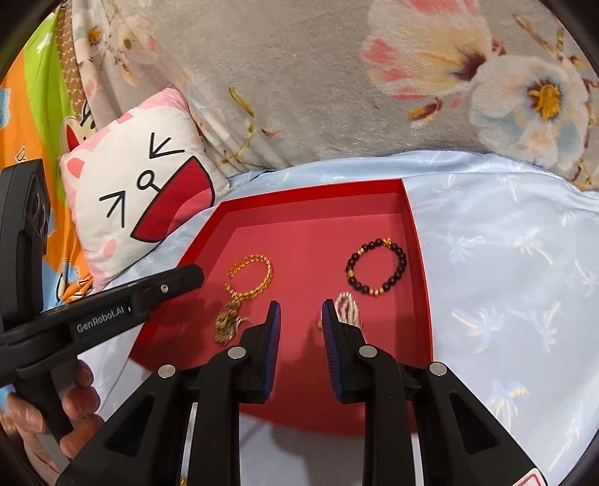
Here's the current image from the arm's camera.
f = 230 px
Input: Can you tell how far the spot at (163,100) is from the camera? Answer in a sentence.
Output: The depth of the spot at (163,100) is 36.2 centimeters.
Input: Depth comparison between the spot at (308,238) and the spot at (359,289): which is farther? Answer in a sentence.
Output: Of the spot at (308,238) and the spot at (359,289), the more distant from the viewpoint is the spot at (308,238).
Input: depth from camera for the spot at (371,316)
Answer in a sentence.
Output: The spot at (371,316) sits 18.5 centimeters from the camera.
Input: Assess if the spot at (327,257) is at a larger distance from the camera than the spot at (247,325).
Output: Yep
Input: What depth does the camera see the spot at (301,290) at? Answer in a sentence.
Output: The distance from the camera to the spot at (301,290) is 22.7 centimeters.
